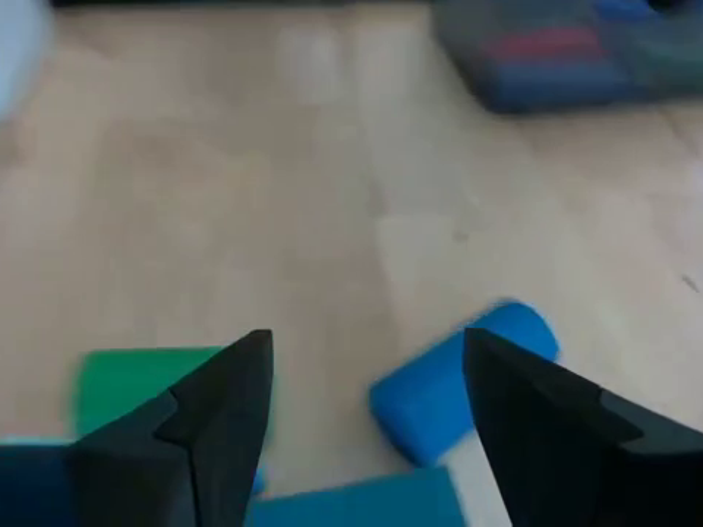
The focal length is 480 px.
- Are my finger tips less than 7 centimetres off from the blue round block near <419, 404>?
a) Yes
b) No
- a) Yes
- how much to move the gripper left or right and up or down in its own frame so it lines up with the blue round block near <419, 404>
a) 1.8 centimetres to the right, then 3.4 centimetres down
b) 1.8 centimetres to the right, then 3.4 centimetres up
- a) 1.8 centimetres to the right, then 3.4 centimetres down
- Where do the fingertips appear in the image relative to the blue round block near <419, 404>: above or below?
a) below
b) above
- b) above
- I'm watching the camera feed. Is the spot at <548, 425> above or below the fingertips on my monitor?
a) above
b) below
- b) below
